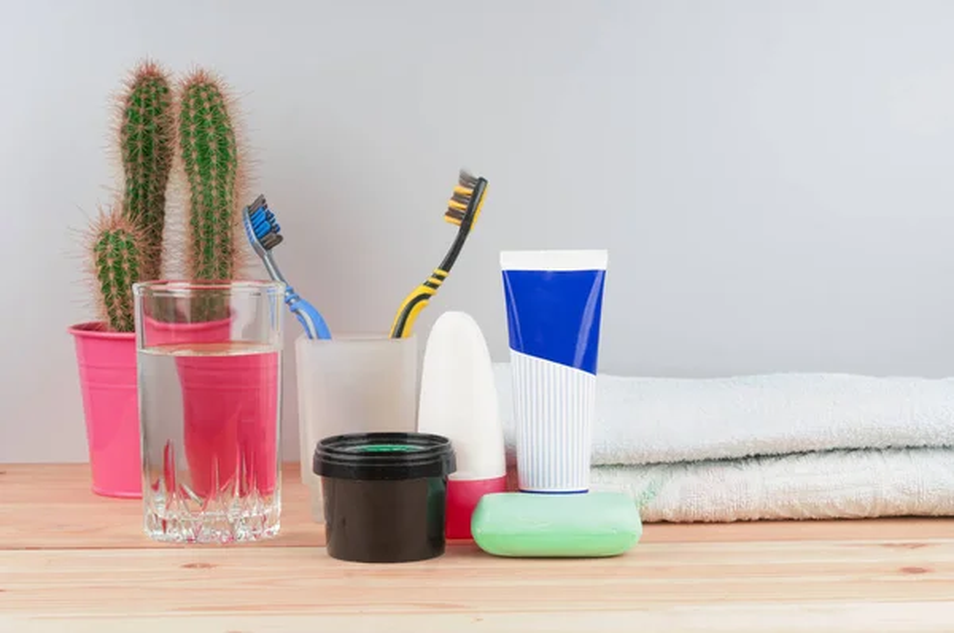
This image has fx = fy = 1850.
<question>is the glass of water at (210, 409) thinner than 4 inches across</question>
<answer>yes</answer>
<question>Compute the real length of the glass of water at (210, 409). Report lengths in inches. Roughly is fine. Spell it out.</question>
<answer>five inches</answer>
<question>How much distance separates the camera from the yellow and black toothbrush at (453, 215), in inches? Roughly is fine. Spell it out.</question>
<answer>forty inches</answer>
